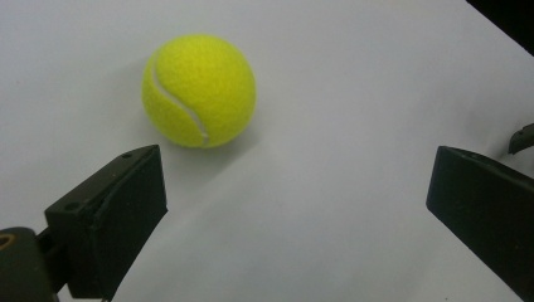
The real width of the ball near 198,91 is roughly 0.062 m.
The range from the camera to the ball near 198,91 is 0.134 m.
